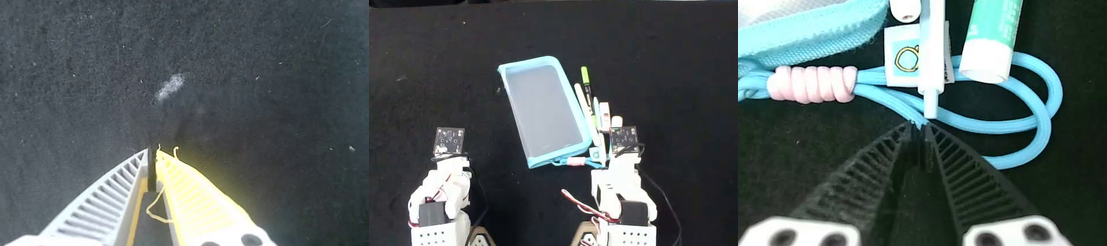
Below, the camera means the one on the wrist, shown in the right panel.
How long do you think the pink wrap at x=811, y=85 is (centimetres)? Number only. 3.5
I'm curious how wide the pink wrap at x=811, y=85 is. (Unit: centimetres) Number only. 1.5
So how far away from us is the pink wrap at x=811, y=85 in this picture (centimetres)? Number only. 13.0
